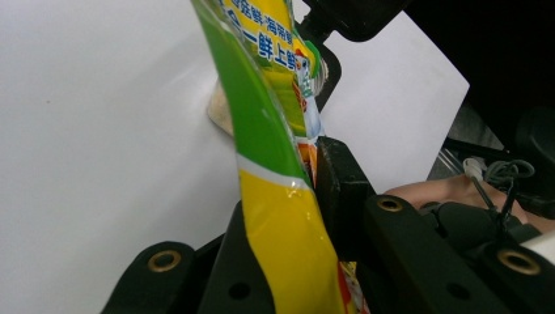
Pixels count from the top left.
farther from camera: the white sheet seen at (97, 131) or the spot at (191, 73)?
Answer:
The spot at (191, 73).
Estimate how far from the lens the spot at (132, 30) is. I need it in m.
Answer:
0.244 m.
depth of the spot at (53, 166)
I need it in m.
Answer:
0.197 m.
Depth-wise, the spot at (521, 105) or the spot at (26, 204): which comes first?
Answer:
The spot at (26, 204).
